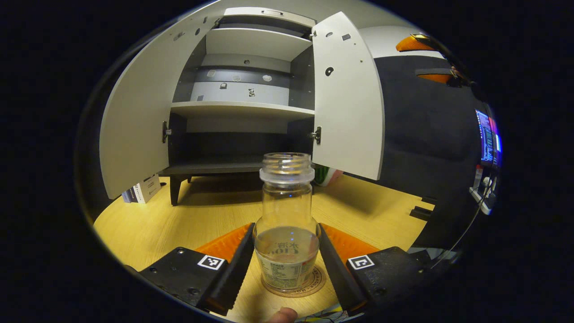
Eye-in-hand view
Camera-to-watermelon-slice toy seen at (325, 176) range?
The range from the camera to the watermelon-slice toy seen at (325, 176) is 57.0 cm.
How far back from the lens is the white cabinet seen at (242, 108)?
The distance from the camera to the white cabinet seen at (242, 108) is 36.7 cm.
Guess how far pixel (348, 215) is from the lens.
The camera sees pixel (348, 215) at a depth of 35.2 cm.
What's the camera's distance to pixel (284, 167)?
Looking through the camera, pixel (284, 167) is about 9.4 cm away.
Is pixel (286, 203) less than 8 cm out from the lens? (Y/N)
N
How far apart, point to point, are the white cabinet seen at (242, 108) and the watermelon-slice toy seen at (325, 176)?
The 3D distance between the white cabinet seen at (242, 108) and the watermelon-slice toy seen at (325, 176) comes to 42.1 cm.
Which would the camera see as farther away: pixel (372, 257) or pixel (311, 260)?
Ranking pixel (372, 257) and pixel (311, 260) by depth, the farther comes out as pixel (311, 260).
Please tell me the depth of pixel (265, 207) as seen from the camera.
The distance between the camera and pixel (265, 207) comes out to 10.5 cm.
